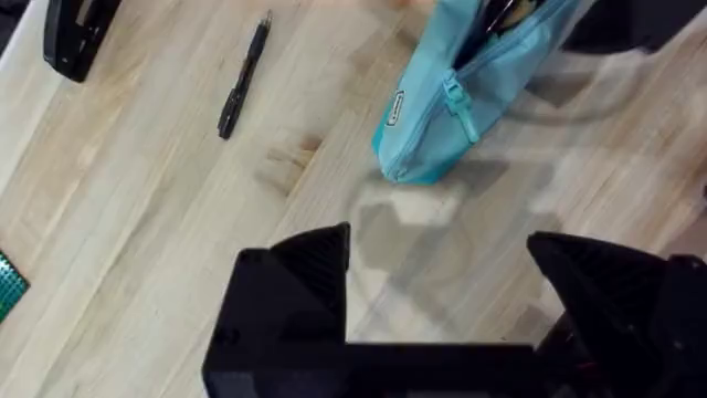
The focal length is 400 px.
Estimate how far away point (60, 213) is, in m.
0.494
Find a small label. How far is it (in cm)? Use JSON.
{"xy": [393, 116], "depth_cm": 37.0}
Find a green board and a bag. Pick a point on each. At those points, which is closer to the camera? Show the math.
Green board: at (16, 285), depth ≈ 50.6 cm
Bag: at (450, 101), depth ≈ 31.7 cm
Comparison: 31.7 < 50.6
Closer to the camera: bag
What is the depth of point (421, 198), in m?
0.406
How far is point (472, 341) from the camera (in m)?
0.398
